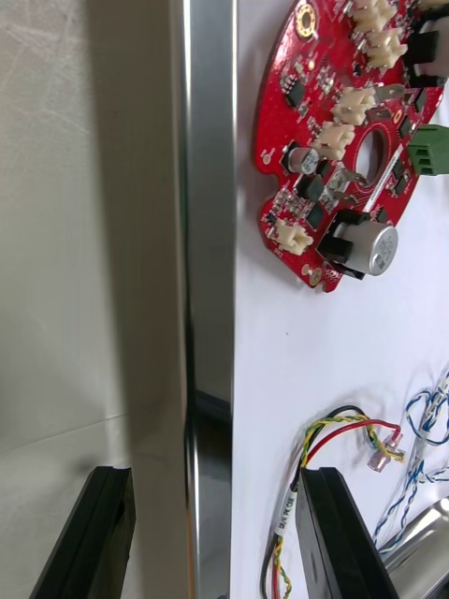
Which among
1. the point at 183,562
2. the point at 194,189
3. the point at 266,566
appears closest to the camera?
the point at 194,189

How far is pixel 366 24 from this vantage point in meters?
0.09

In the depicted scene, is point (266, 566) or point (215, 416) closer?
point (215, 416)

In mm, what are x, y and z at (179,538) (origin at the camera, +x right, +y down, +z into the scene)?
(-14, 91, 139)

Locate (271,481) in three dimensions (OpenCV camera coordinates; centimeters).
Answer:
(2.3, 7.8, 15.6)

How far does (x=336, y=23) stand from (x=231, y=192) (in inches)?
2.29

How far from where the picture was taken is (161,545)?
13.4cm

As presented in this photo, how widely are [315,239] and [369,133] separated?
43mm

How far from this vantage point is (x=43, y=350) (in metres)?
0.09

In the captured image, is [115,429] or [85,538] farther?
[115,429]

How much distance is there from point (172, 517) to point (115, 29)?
0.15 m

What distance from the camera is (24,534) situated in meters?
0.10

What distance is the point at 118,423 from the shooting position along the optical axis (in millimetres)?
108

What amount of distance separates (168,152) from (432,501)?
1.013 feet

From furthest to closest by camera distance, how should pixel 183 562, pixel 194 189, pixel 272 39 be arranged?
pixel 183 562 → pixel 272 39 → pixel 194 189

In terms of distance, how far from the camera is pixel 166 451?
0.400ft

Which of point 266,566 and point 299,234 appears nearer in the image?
point 299,234

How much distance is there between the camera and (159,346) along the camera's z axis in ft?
0.35

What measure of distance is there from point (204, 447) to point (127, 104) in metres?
0.08

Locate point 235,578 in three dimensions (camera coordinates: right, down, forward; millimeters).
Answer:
(8, 125, 163)

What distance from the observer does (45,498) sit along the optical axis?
103 mm

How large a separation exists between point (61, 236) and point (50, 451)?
58mm

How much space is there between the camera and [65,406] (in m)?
0.10
